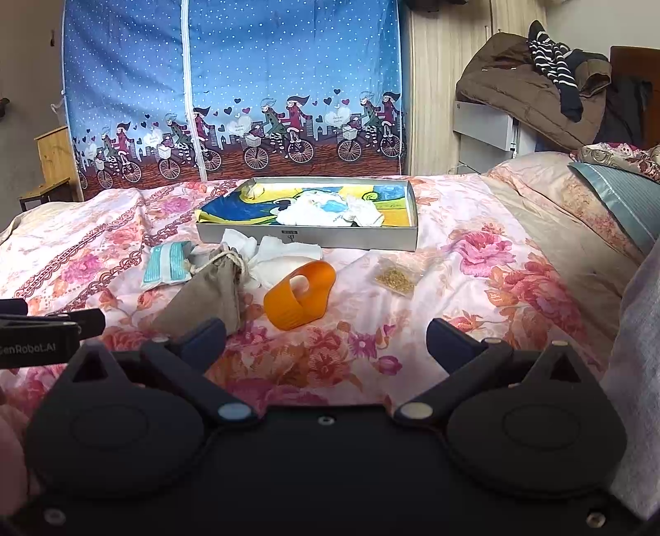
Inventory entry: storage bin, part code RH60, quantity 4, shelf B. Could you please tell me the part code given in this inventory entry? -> The part code is RH60.
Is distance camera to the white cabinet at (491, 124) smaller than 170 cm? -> Yes
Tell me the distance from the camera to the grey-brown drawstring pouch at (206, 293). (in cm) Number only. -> 34.0
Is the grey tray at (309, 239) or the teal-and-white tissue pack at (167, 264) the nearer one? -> teal-and-white tissue pack
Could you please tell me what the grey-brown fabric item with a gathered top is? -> A drawstring pouch
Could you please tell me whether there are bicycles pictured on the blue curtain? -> Yes, the blue curtain has bicycles pictured on it.
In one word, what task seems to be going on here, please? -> Tidying
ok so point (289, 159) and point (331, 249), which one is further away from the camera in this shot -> point (289, 159)
